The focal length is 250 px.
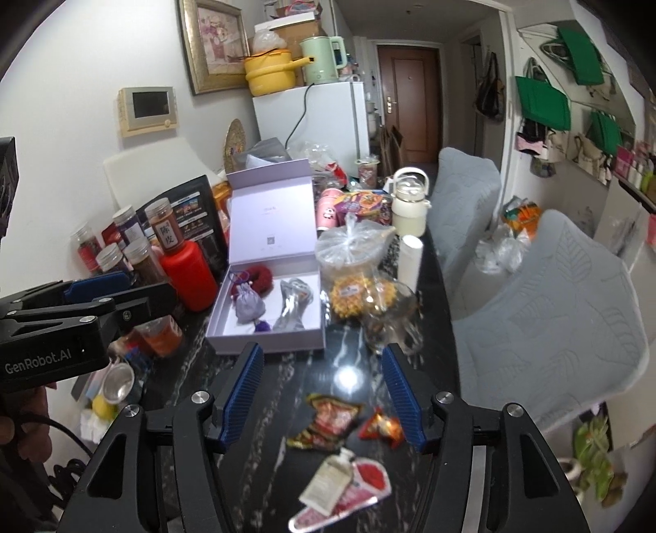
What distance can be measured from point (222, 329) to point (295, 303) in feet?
0.565

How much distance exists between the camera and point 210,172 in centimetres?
71.2

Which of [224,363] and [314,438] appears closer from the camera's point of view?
[314,438]

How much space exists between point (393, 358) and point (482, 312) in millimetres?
648

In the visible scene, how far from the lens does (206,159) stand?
80.5cm

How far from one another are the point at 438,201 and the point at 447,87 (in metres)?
3.076

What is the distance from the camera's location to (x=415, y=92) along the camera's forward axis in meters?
2.728

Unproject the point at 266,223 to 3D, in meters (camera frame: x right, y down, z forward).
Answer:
(-0.138, -0.139, 0.603)

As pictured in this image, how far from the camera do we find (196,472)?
4.5cm

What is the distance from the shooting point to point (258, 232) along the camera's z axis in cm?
59.9

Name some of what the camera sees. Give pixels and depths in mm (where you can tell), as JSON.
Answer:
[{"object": "pink sachet", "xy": [353, 492], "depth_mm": 248}, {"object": "small white tube", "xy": [328, 482], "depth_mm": 258}, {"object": "open lilac gift box", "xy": [269, 324]}, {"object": "red fuzzy pom-pom", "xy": [263, 277], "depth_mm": 558}, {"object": "lavender drawstring pouch", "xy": [249, 308], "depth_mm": 500}]

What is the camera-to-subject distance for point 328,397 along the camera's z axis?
333 millimetres

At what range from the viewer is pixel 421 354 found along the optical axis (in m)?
0.411

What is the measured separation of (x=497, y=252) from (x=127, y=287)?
6.363ft

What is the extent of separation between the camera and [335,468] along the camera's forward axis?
0.271 meters

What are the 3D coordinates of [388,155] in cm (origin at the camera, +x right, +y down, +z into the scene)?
(30.8, -57.8, 104.5)

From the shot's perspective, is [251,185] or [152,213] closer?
[152,213]

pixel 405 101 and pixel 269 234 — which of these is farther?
pixel 405 101
